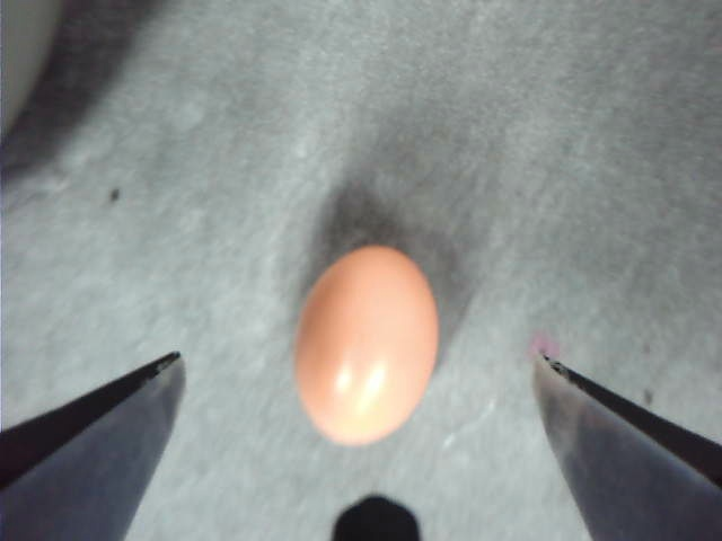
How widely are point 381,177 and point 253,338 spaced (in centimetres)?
7.4

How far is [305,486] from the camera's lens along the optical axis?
0.608 ft

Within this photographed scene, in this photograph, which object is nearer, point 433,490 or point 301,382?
point 301,382

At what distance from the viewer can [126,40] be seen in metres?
0.182

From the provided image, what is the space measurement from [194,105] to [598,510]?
172mm

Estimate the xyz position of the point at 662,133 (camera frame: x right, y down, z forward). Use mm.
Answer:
(97, -45, 169)

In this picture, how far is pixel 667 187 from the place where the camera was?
6.67 inches

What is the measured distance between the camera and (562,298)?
0.571ft

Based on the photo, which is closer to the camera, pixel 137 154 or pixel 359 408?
pixel 359 408

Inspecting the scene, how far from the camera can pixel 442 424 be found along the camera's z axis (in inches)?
7.10

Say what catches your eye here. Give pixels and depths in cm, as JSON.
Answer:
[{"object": "egg", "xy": [368, 343], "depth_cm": 14.5}]

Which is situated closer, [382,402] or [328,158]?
[382,402]

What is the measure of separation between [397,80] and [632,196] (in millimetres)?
88

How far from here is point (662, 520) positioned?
88 mm

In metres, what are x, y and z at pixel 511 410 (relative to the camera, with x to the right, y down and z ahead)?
(0.049, 0.050, 0.178)

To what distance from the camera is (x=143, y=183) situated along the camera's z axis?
7.26 inches

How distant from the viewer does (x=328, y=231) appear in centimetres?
18.0

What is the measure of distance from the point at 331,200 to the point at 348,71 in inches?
1.75
